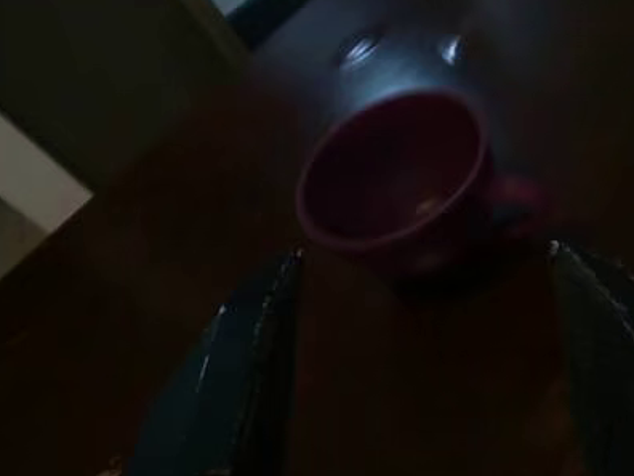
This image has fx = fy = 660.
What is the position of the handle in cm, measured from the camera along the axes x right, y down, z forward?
(6.2, 0.6, 27.5)
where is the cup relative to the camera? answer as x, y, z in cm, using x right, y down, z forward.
(1.6, 0.1, 33.3)
